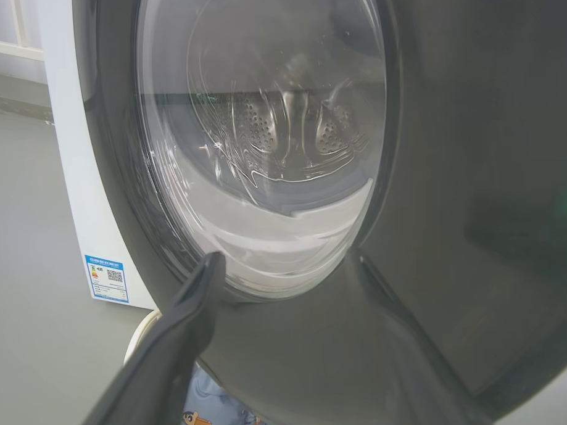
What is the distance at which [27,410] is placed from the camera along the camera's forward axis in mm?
420

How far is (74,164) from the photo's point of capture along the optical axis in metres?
0.41

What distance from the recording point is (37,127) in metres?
1.09

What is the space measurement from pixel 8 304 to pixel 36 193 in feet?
1.25

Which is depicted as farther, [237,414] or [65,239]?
[65,239]

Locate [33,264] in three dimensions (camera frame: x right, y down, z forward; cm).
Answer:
(-51.0, 10.7, 62.0)

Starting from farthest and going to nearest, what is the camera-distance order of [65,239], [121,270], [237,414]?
[65,239] → [121,270] → [237,414]

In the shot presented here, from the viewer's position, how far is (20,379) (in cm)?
45.0

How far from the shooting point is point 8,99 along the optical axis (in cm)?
109.1

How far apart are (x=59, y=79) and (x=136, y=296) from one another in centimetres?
36.6

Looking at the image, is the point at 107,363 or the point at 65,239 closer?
the point at 107,363

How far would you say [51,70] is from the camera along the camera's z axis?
34.7 cm

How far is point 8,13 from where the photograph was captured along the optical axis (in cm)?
96.5

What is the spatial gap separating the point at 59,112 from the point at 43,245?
0.43 metres

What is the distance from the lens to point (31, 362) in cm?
47.3

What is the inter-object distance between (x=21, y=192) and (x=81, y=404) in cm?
62.3

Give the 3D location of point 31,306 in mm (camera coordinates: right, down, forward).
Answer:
(-454, 170, 549)

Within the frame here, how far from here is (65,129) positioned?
0.39 m

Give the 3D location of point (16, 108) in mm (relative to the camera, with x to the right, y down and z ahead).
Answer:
(-994, -386, 1105)

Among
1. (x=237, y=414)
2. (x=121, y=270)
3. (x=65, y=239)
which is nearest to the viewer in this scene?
(x=237, y=414)

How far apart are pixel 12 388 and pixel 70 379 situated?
2.97 inches

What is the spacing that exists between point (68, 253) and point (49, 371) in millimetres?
272
